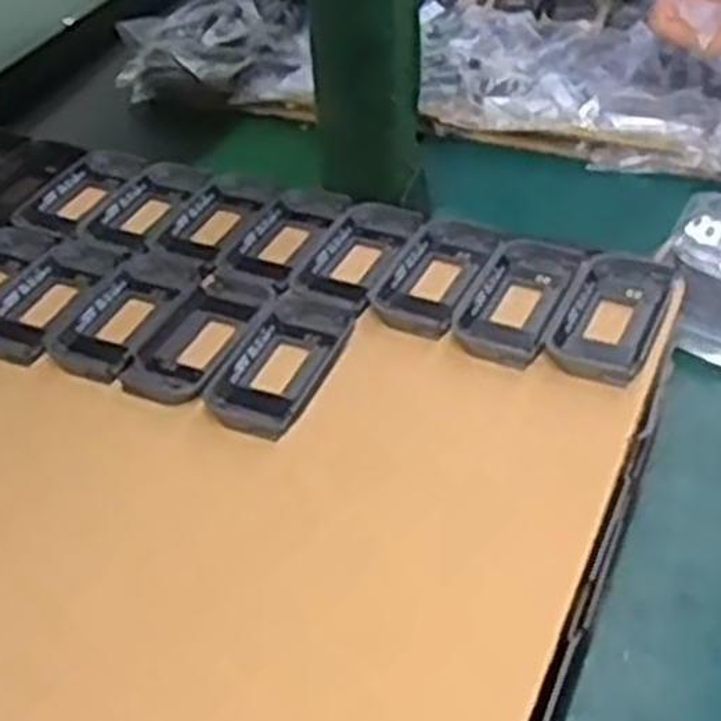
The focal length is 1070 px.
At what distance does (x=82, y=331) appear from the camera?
0.451 meters

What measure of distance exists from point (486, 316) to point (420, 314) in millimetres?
27

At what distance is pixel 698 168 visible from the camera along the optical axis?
63.8 cm

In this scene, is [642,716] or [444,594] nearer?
[444,594]

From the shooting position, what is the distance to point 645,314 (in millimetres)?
441

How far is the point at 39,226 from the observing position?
510 mm

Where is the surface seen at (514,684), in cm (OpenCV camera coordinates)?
(4.6, 9.8, 32.5)

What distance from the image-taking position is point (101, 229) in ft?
1.663

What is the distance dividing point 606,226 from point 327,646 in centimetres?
38.9

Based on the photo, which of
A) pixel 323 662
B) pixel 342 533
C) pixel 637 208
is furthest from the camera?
pixel 637 208

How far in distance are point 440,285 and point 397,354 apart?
5.1cm

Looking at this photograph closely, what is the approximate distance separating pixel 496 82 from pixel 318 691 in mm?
474

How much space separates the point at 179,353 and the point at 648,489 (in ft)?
0.695

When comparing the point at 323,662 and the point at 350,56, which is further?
the point at 350,56

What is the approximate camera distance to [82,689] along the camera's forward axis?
0.326 m

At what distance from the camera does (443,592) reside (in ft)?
1.150

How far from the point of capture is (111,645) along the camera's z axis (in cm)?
34.0

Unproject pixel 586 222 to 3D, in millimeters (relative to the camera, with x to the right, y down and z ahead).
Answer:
(138, -85, 655)

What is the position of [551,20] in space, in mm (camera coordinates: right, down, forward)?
(138, -247, 772)

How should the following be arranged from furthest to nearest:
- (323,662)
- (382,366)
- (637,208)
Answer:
(637,208) > (382,366) > (323,662)

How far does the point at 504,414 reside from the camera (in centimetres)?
40.7

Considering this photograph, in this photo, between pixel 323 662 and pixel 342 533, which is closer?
pixel 323 662

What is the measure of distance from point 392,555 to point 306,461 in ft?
0.169
